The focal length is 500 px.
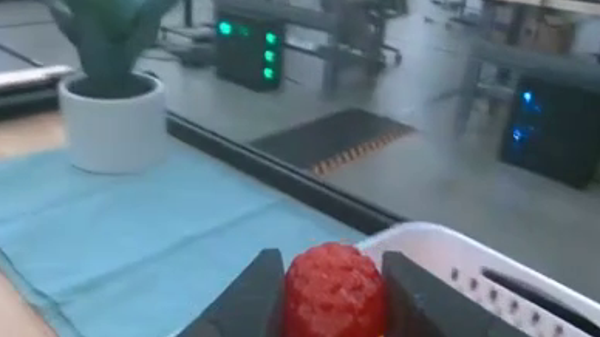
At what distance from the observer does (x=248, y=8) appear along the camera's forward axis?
3538mm

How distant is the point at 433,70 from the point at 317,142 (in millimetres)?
1591

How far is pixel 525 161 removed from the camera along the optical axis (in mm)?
2694

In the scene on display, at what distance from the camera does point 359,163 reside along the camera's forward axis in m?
2.551

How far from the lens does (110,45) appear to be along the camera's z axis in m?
0.451

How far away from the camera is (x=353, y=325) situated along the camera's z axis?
9.5cm

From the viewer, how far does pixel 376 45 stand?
3.758 m

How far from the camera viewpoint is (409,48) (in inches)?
153.90

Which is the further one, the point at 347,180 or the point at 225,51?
the point at 225,51

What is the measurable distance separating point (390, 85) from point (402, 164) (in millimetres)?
1300

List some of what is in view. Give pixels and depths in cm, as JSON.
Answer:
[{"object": "red bumpy berry", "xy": [336, 303], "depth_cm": 9.6}]

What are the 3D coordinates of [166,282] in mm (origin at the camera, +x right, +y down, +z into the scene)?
(-93, 79, 344)

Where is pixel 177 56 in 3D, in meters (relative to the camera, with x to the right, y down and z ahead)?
(-0.936, -0.848, 3.849)

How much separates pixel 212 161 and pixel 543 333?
0.362 meters

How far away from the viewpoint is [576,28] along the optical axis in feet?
9.101

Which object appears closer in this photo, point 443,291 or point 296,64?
point 443,291

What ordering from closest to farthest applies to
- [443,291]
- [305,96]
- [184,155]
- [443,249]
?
[443,291] → [443,249] → [184,155] → [305,96]

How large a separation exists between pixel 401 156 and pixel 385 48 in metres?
1.485
